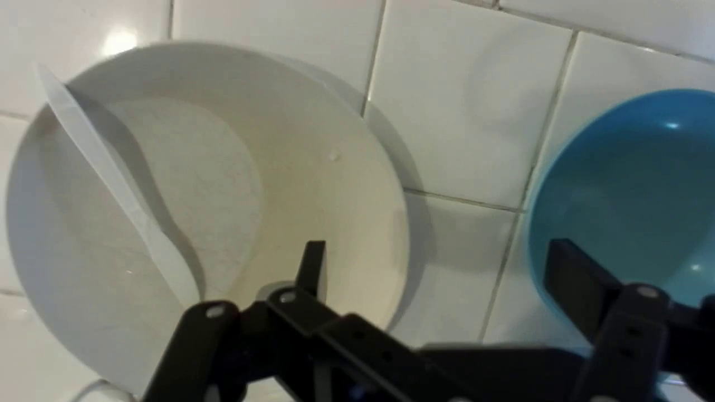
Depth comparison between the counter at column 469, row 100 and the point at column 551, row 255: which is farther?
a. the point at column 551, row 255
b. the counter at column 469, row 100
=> b.
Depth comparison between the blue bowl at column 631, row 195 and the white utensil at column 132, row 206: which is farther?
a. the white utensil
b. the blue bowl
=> b.
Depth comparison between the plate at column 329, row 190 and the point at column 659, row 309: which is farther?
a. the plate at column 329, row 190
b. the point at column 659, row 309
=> a.
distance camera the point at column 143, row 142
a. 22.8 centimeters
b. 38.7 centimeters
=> a.
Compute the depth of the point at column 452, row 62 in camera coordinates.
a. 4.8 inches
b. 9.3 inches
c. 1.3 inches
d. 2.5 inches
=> b.
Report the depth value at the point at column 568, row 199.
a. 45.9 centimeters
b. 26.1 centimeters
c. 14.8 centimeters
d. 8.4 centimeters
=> b.
